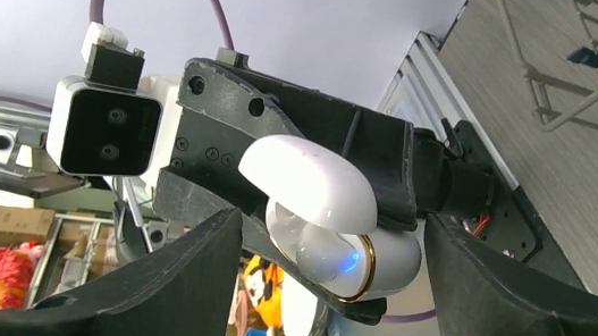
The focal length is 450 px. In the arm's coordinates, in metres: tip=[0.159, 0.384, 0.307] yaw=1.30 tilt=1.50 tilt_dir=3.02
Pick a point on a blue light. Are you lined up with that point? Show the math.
Blue light: at (351, 260)
Spot straight below the gripper: (331, 219)
Offset right in the image ≈ 0.024 m
Offset up in the image ≈ -0.022 m
Image right, in the arm's axes = (cos(yaw), sin(yaw)) = (cos(1.30), sin(1.30)) = (0.267, 0.964)
Image up, in the arm's axes = (-sin(yaw), cos(yaw)) = (-0.964, 0.267)
Move = offset right × image right + offset up × image up = 0.024 × (0.267, 0.964) + (-0.022) × (-0.964, 0.267) = (0.028, 0.017) m
New position = tip + move = (0.159, 0.384) + (0.028, 0.017) = (0.187, 0.401) m
Distance to move = √(0.028² + 0.017²) = 0.033 m
Lined up (within 0.02 m)? 0.033 ≥ 0.02, so no
